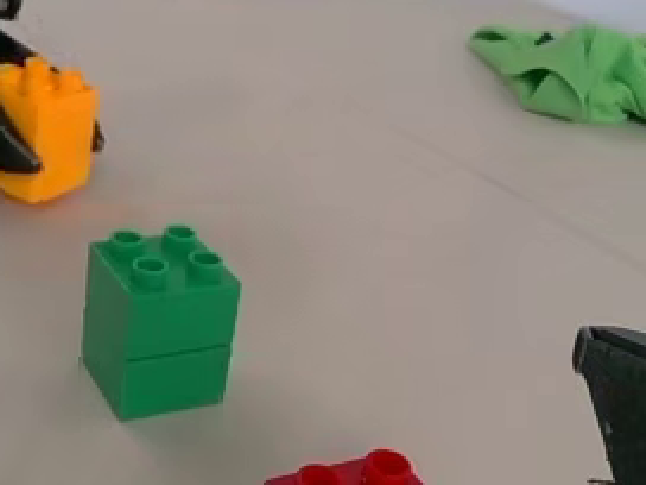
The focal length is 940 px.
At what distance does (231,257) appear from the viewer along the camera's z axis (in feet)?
1.152

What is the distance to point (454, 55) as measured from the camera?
72.3cm

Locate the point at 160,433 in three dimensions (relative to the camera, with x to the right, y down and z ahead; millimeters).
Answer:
(-44, 52, 249)

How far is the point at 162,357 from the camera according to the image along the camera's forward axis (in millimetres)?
251

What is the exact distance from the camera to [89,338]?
0.878 ft

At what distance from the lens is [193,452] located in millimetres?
245

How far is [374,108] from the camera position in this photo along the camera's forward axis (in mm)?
562

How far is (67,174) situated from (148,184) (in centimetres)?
4.2

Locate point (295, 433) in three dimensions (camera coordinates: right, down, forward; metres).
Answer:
(-0.008, 0.054, 0.261)

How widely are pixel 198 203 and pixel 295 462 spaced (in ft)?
0.553

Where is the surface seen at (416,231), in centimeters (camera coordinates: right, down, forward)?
(3.9, -0.4, 40.8)

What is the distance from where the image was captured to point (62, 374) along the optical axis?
10.49 inches

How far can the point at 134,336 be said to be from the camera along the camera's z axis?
0.243 metres

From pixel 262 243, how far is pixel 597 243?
158 mm

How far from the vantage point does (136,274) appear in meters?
0.243
